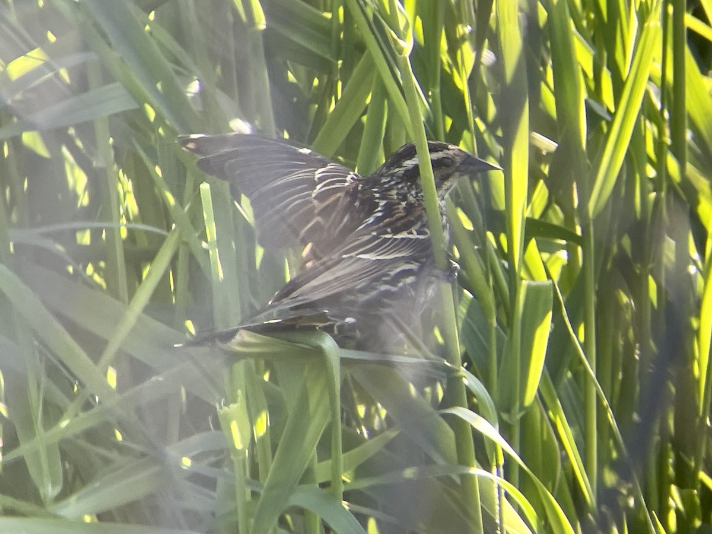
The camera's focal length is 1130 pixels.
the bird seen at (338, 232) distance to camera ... 537 mm
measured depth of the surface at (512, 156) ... 454 mm
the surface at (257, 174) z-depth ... 515 mm
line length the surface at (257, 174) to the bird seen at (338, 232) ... 50 mm
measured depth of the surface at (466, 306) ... 494 mm
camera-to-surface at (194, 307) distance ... 488 mm
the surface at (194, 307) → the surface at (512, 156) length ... 150 mm
